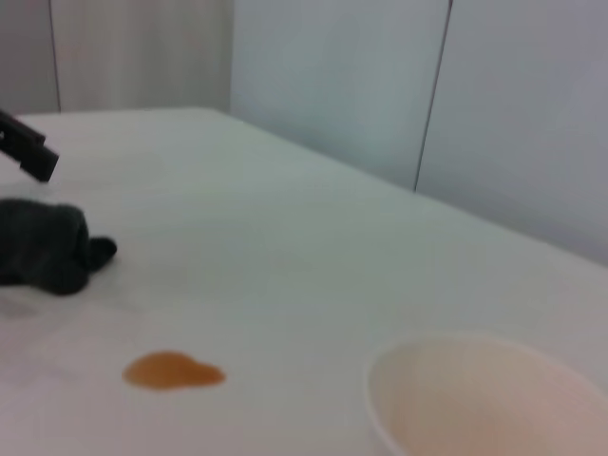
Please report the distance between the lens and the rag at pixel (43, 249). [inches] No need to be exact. Around 13 inches
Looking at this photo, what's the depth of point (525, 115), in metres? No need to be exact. Around 0.51 metres
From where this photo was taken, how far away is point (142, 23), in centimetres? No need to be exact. Around 117 centimetres
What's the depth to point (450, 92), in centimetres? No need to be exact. Around 56 centimetres
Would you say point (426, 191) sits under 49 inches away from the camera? Yes
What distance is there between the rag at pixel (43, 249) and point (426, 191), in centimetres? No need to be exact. Around 39 centimetres
